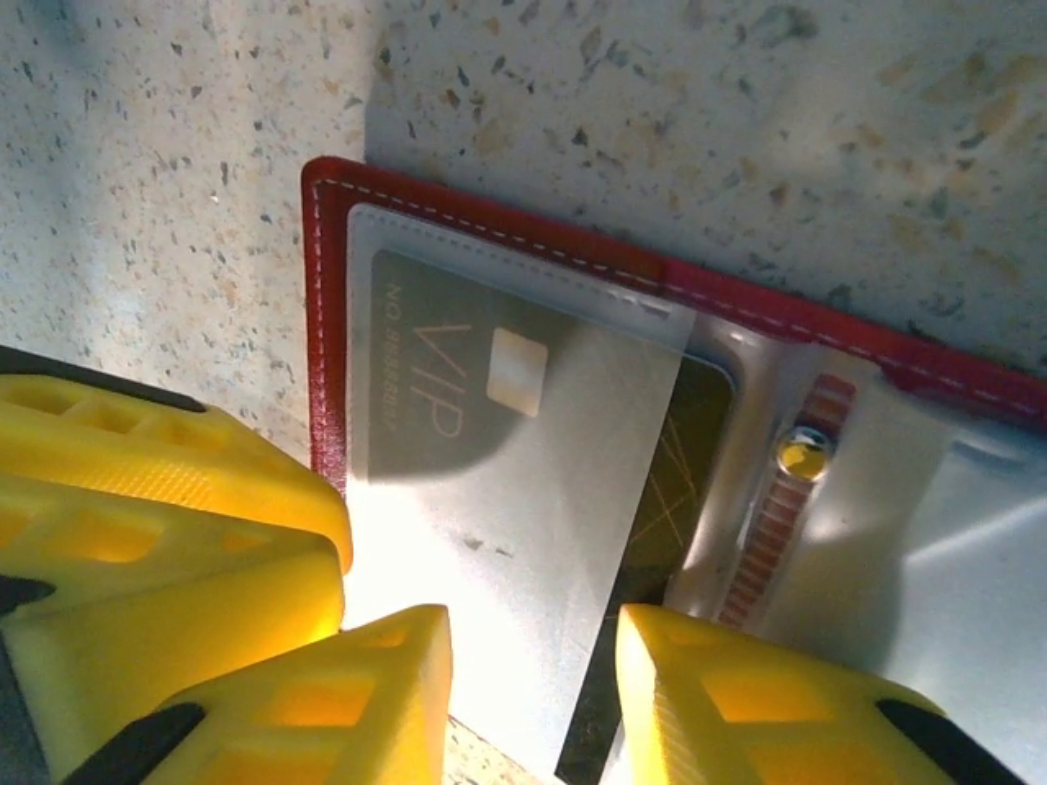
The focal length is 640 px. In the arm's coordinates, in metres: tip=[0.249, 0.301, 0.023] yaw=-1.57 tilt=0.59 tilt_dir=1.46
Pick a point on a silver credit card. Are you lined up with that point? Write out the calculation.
Silver credit card: at (524, 493)
Where the gripper would land: (565, 603)
Offset right in the picture ~ -0.006 m
Offset up in the picture ~ 0.018 m
Picture right, in the arm's axes = (cos(yaw), sin(yaw)) = (cos(-1.57), sin(-1.57)) = (0.001, -1.000)
Picture up, in the arm's axes = (-sin(yaw), cos(yaw)) = (1.000, 0.001)
Move = offset right * picture right + offset up * picture up = -0.006 * (0.001, -1.000) + 0.018 * (1.000, 0.001) = (0.018, 0.006) m
Goal = tip + move = (0.249, 0.301) + (0.018, 0.006) = (0.267, 0.307) m
Distance to move = sqrt(0.018**2 + 0.006**2) = 0.019 m
Lined up (within 0.02 m)? 0.019 < 0.02, so yes
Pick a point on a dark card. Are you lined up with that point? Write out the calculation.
Dark card: at (687, 444)
Where the gripper would land: (565, 603)
Offset right in the picture ~ 0.017 m
Offset up in the picture ~ 0.033 m
Picture right, in the arm's axes = (cos(yaw), sin(yaw)) = (cos(-1.57), sin(-1.57)) = (0.001, -1.000)
Picture up, in the arm's axes = (-sin(yaw), cos(yaw)) = (1.000, 0.001)
Move = offset right * picture right + offset up * picture up = 0.017 * (0.001, -1.000) + 0.033 * (1.000, 0.001) = (0.033, -0.017) m
Goal = tip + move = (0.249, 0.301) + (0.033, -0.017) = (0.282, 0.284) m
Distance to move = sqrt(0.033**2 + (-0.017)**2) = 0.037 m
Lined up (within 0.02 m)? 0.037 >= 0.02, so no
